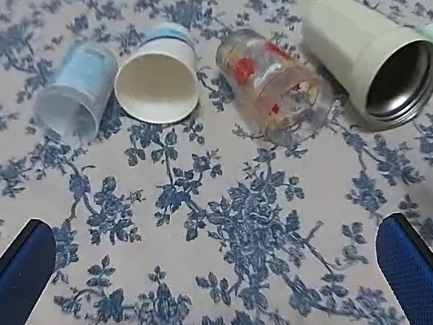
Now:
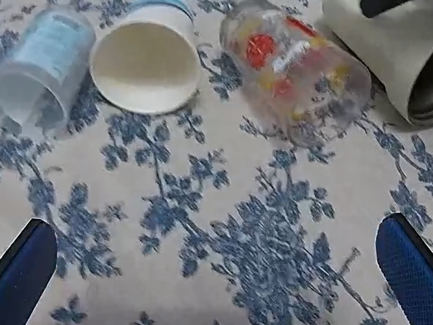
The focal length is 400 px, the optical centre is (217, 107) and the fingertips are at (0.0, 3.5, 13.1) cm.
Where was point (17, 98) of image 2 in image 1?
[57, 114]
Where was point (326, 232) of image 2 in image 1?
[297, 209]
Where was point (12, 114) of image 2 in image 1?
[53, 126]
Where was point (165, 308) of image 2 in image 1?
[173, 263]
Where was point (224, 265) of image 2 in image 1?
[218, 232]
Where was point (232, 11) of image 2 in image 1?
[227, 38]
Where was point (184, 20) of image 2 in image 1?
[186, 50]
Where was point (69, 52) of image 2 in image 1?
[97, 77]
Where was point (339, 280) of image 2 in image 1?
[306, 244]
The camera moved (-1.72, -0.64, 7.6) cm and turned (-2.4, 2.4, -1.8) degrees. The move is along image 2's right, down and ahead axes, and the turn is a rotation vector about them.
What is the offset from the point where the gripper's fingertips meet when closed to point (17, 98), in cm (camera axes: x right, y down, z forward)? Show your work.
Same point in image 1: (57, 114)
Lens distortion: too large to triangulate
Estimated depth ≈ 23.7 cm
Right of the camera ≈ -13.0 cm
Down from the camera ≈ -0.6 cm
Offset = (right, down, depth) − fingertips = (-13.0, -0.6, 23.7) − (0.0, 3.5, 13.1) = (-13.0, -4.1, 10.6) cm
Is that point where the fingertips would close? no
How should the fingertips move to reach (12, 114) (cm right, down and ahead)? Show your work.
Same point in image 1: (53, 126)
Lens distortion: too large to triangulate
Estimated depth ≈ 24.9 cm
Right of the camera ≈ -14.1 cm
Down from the camera ≈ 0.5 cm
Offset = (right, down, depth) − fingertips = (-14.1, 0.5, 24.9) − (0.0, 3.5, 13.1) = (-14.1, -3.0, 11.8) cm
Is that point where the fingertips would close? no
